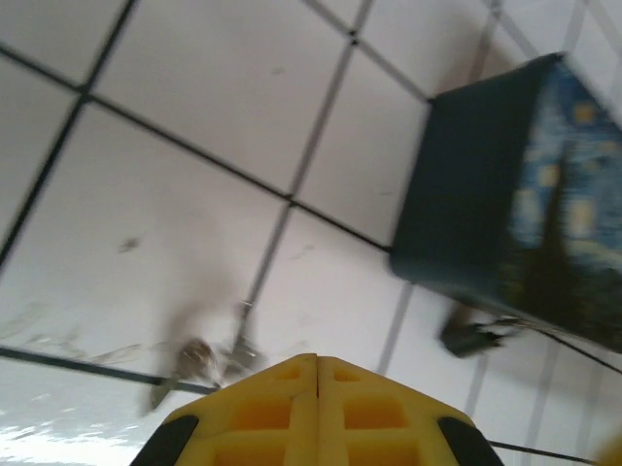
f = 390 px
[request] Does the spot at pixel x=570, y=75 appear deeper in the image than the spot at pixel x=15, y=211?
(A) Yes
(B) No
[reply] A
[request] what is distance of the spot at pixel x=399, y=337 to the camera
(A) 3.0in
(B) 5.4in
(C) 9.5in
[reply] C
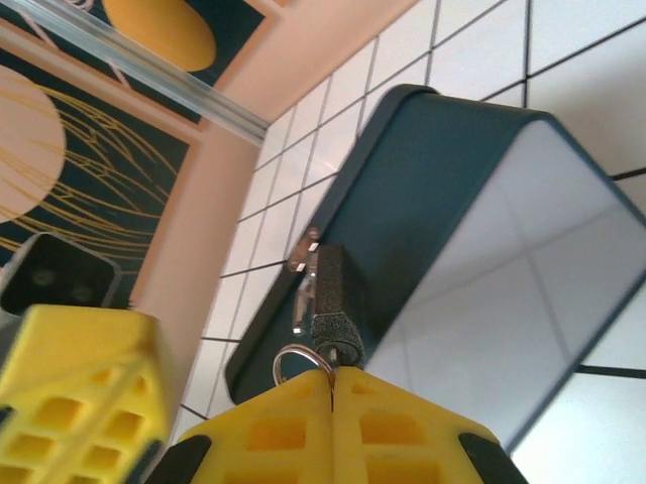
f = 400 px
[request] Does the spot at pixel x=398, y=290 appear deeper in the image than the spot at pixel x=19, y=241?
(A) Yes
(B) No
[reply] B
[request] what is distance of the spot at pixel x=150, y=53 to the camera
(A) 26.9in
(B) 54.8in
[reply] A
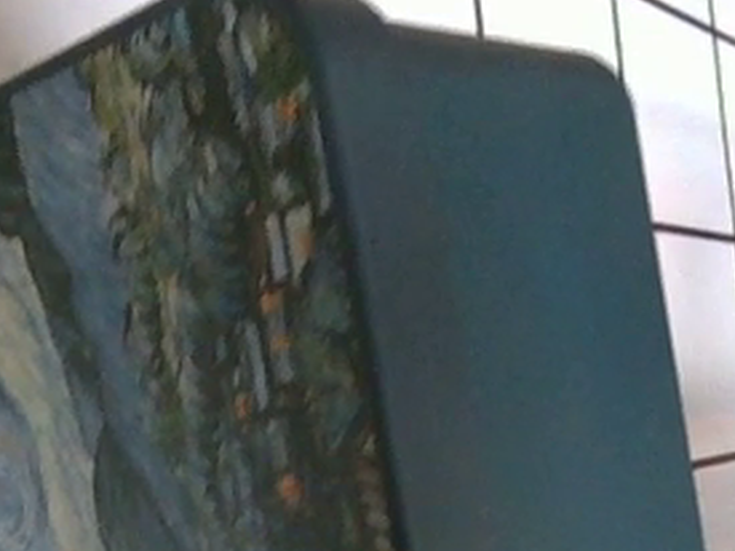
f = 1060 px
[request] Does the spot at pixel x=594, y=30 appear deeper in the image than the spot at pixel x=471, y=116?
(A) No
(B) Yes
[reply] B
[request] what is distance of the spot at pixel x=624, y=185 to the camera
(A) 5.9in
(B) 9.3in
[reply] A
